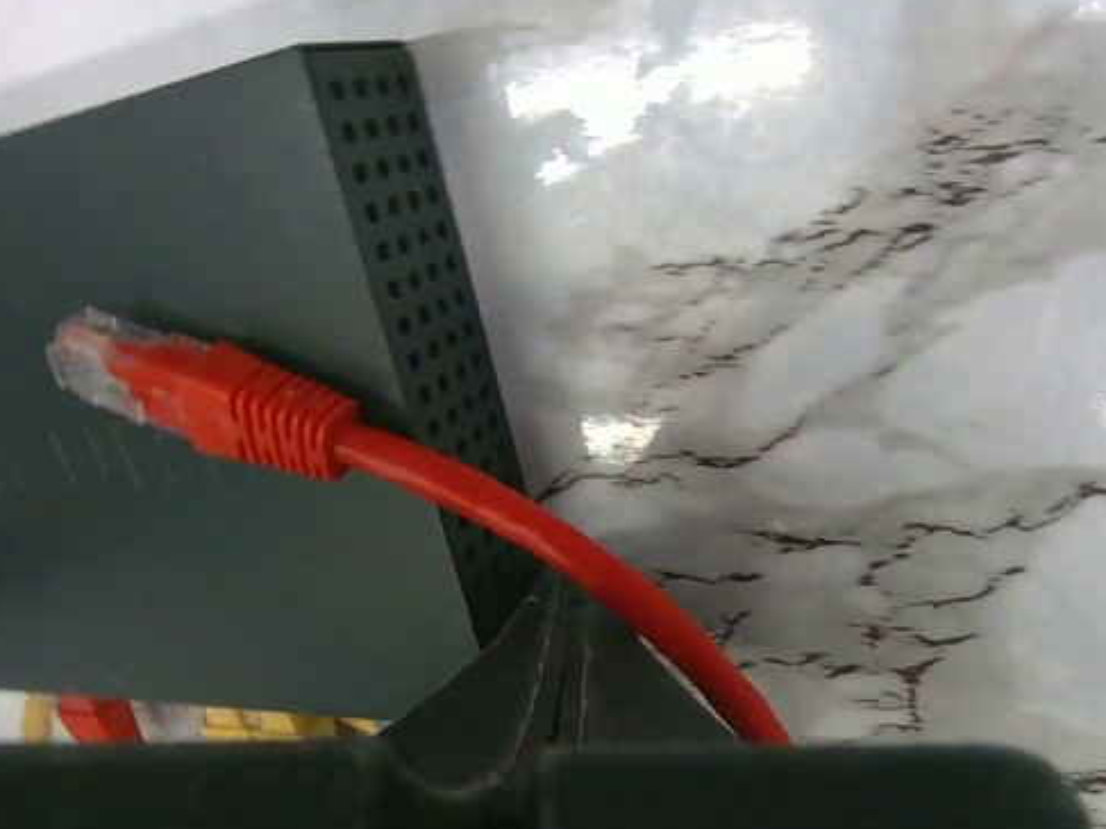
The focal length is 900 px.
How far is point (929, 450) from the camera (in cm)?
12.2
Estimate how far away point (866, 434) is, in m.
0.124
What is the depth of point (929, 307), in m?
0.114
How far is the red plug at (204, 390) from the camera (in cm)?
12.4
